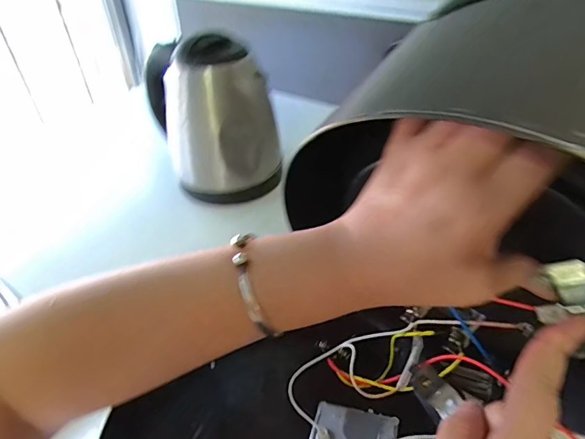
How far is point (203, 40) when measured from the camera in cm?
46.8

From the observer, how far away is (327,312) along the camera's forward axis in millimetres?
221

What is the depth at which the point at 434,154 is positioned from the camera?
19.4 centimetres

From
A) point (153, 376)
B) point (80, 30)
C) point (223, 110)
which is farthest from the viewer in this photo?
point (80, 30)

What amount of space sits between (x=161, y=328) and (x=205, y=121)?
333 mm

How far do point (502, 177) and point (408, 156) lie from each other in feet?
0.147

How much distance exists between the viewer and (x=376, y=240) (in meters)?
0.207

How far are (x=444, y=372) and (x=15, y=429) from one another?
263 mm

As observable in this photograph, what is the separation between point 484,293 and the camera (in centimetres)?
20.7

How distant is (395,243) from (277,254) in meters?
0.063

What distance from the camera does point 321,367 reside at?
33.2cm

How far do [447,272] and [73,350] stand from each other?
0.634ft

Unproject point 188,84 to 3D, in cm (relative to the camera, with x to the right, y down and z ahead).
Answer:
(-12.5, -16.2, 48.0)

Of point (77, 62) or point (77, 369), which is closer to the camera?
point (77, 369)

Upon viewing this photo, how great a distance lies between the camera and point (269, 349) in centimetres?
33.6

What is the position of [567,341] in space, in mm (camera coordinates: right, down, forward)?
(130, 58, 198)

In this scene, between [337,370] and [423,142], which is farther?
[337,370]

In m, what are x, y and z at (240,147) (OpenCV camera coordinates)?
(-0.066, -0.089, 0.503)

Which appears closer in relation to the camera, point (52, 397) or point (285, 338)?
point (52, 397)

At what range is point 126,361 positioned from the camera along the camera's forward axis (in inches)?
8.67

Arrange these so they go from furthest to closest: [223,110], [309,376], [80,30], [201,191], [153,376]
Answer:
[80,30], [201,191], [223,110], [309,376], [153,376]

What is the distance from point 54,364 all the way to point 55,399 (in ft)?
0.075

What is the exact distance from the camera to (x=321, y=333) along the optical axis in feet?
1.136
